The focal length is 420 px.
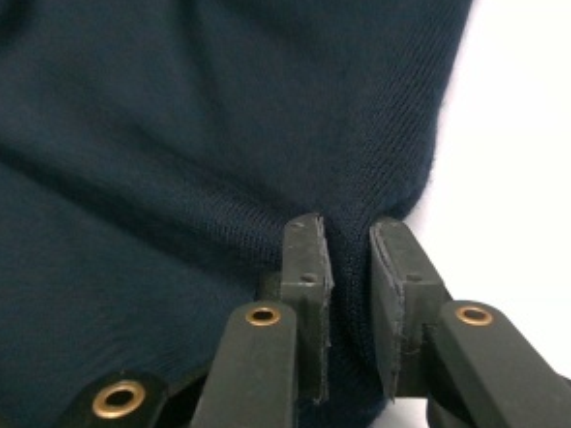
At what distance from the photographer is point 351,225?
120mm

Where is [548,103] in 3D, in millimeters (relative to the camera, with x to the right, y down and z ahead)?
(98, -41, 152)

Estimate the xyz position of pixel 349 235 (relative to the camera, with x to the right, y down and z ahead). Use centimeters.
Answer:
(1.8, 0.6, 11.8)

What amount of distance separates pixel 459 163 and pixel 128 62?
0.158 metres

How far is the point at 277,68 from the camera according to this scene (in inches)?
7.19

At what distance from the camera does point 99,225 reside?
187mm

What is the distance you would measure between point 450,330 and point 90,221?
0.168 metres

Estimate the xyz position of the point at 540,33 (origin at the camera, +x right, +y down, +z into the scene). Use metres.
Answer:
(0.103, -0.072, 0.164)

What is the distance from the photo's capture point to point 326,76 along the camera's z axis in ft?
0.570

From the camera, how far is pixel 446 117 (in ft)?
0.528

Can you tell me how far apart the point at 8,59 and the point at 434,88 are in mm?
212

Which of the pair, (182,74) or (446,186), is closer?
(446,186)

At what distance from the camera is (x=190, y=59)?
19.4 centimetres

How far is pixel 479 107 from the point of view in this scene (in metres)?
0.159

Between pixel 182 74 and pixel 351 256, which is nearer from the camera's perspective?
pixel 351 256

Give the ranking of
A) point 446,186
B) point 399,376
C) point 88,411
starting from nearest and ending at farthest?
point 88,411
point 399,376
point 446,186

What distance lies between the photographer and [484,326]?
6.4 cm

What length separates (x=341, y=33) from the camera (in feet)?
0.579

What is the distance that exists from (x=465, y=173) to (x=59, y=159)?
169 millimetres

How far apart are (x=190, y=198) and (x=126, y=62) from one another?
0.089 m

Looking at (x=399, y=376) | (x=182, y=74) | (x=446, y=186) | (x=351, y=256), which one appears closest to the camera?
(x=399, y=376)

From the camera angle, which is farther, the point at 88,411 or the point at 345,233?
the point at 345,233

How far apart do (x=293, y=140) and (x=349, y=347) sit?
3.54 inches
